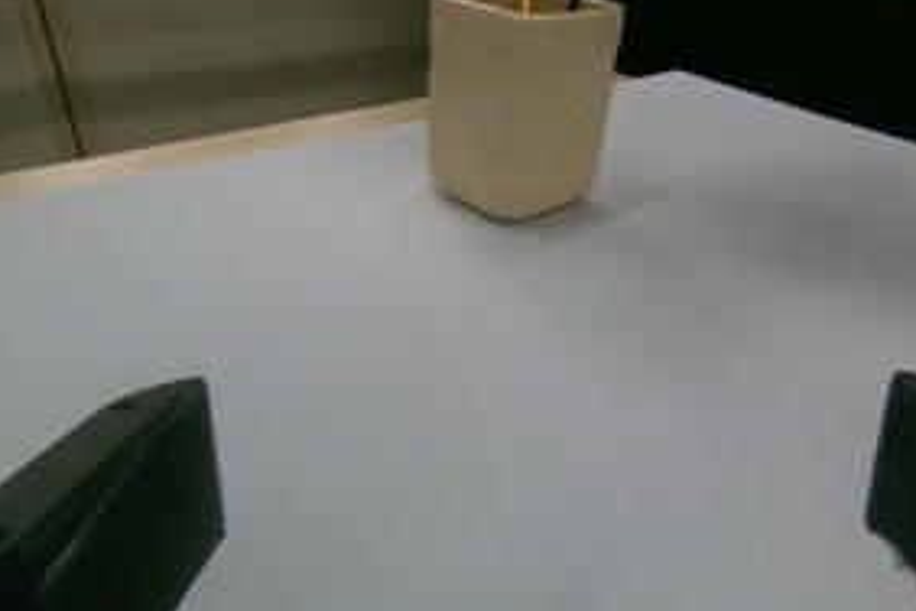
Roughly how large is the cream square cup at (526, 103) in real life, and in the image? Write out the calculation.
Actual span ~ 10.5 cm
Opposite edges: (526, 14), (526, 219)
Span in pixels = 219 - 14 = 205 px
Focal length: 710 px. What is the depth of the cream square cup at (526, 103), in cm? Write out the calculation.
Distance from the camera = focal length * actual span / span in pixels = 710 * 10.5 / 205 = 36.4 cm
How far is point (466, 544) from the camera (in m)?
0.22
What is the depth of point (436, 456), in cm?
24.7
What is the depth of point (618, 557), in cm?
21.7
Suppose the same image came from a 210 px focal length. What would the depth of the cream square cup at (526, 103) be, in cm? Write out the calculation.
Distance from the camera = focal length * actual span / span in pixels = 210 * 10.5 / 205 = 10.8 cm
